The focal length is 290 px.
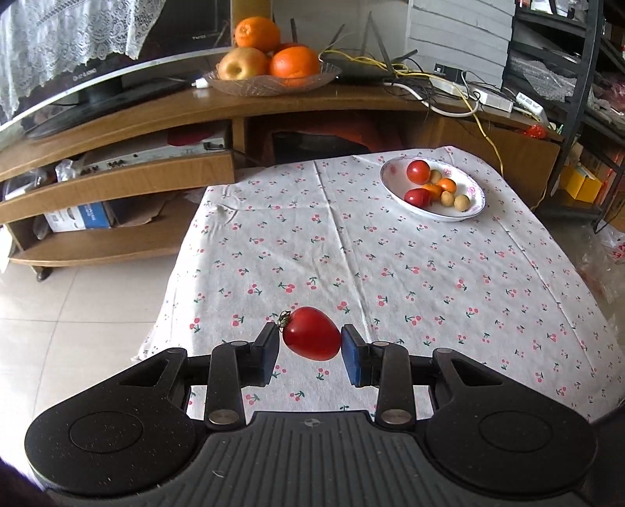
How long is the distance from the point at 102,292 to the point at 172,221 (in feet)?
0.932

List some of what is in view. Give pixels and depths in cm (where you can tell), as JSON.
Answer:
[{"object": "cherry-print tablecloth", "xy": [391, 265], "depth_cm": 35.8}, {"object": "red tomato", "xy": [311, 334], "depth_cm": 14.2}, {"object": "wooden TV stand", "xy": [156, 113], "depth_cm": 40.4}, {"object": "white plate", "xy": [475, 197], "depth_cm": 43.4}, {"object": "apple", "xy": [243, 64], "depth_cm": 37.0}, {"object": "metal shelf", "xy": [578, 78]}]

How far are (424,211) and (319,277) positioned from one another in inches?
7.02

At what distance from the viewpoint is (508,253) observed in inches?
14.80

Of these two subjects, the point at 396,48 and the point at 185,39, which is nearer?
the point at 185,39

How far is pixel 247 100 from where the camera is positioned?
0.416 m

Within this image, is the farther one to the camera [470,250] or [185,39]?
[185,39]

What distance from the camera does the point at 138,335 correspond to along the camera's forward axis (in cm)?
55.2

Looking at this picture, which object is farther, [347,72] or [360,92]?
[347,72]

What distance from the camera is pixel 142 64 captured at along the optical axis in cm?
46.7

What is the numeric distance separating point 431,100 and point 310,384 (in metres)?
0.549

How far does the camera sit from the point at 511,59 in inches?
25.62

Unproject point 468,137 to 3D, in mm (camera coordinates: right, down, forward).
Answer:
(345, -279, 533)

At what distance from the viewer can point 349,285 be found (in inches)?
13.19

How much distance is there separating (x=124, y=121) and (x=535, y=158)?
952 mm

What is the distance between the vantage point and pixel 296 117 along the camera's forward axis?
0.566 metres

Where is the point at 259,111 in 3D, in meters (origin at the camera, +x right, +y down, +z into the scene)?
(-0.084, -0.246, 0.421)

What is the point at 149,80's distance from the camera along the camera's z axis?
60.3 centimetres
